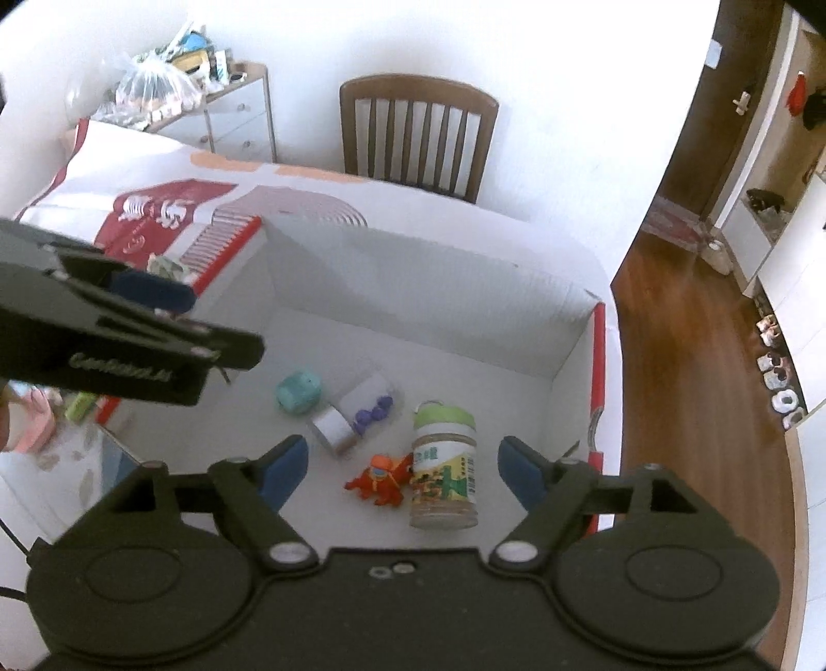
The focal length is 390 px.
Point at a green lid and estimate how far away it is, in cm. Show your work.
Position in the image: (431, 413)
Opposite edges: (414, 416), (473, 416)
Apparent span = 473 − 414 = 59 px
True span ≈ 4.1 cm
Depth = focal length × true span ÷ apparent span = 390 × 4.1 ÷ 59 = 27.1 cm
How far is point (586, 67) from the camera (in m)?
0.710
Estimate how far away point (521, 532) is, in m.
0.062
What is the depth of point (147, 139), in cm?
60.3
